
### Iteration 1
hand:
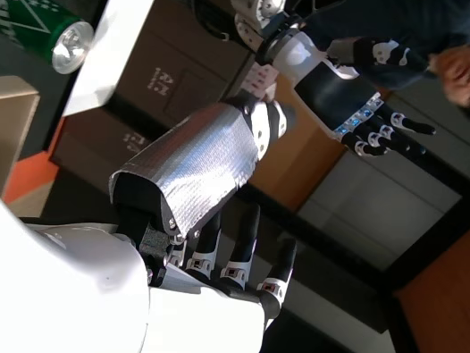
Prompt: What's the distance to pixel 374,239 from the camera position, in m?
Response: 2.57 metres

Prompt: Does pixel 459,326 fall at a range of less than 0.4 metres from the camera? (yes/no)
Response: no

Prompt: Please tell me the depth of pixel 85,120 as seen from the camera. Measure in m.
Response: 2.13 metres


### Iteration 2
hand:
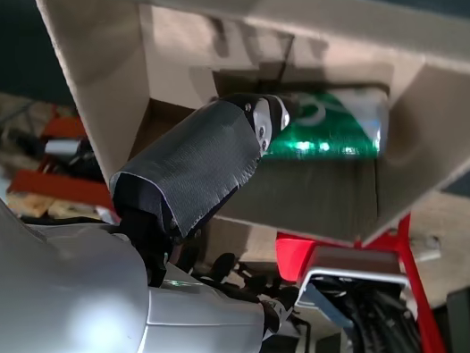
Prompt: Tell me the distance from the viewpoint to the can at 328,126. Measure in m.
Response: 0.25 metres


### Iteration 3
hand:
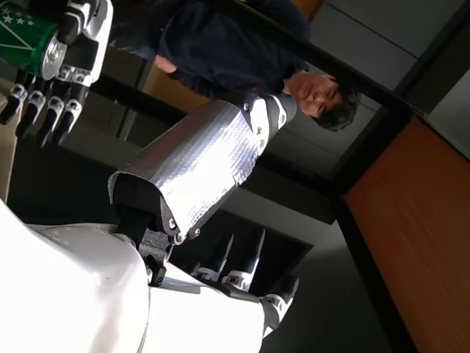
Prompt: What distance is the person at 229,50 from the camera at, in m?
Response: 1.23 metres

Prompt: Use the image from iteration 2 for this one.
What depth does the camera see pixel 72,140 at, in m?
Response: 1.36 metres


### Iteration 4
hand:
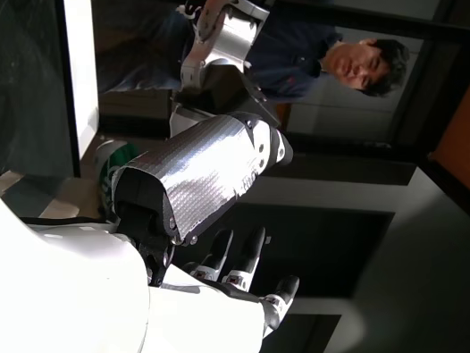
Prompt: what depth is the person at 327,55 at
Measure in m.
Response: 1.24 metres

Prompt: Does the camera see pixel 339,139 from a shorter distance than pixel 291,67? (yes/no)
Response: yes


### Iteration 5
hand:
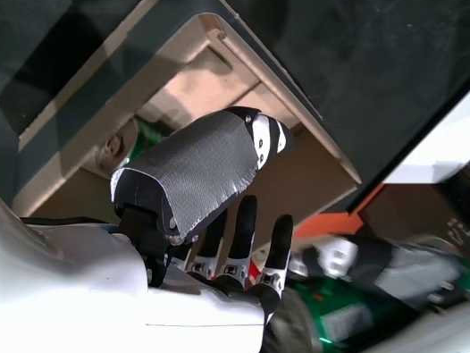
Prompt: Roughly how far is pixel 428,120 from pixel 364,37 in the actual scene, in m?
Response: 0.21 metres

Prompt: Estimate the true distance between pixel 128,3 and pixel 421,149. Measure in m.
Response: 0.47 metres

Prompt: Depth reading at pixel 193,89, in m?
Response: 0.29 metres

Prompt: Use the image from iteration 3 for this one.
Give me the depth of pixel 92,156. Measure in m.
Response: 2.38 metres

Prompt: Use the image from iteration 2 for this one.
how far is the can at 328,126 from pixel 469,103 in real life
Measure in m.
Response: 0.08 metres

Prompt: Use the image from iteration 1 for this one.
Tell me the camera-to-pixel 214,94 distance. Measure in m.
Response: 1.90 metres

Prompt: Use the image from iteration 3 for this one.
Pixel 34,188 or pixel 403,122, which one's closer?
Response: pixel 403,122

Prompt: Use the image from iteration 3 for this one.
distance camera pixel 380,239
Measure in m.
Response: 0.81 metres

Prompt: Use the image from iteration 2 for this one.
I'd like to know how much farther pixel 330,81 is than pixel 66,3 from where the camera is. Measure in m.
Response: 0.10 metres

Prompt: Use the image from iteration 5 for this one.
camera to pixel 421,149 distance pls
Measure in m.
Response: 0.53 metres

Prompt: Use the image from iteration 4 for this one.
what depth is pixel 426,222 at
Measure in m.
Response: 2.95 metres

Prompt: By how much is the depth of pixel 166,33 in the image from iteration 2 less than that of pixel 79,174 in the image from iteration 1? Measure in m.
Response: 2.08 metres

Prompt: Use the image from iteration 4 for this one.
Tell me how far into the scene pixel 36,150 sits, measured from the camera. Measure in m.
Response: 0.44 metres

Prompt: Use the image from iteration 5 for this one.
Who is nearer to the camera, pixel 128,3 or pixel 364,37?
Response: pixel 128,3

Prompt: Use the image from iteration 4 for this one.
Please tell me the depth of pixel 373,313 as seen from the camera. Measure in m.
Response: 3.61 metres

